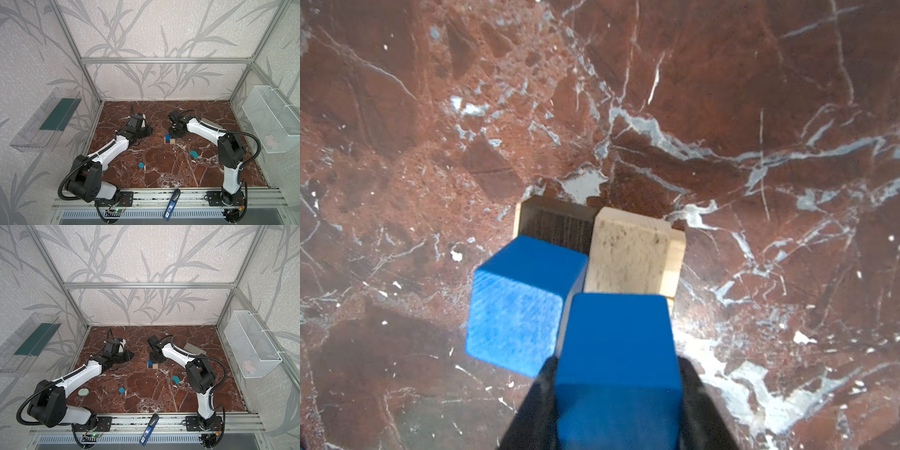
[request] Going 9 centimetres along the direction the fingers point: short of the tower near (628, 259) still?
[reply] no
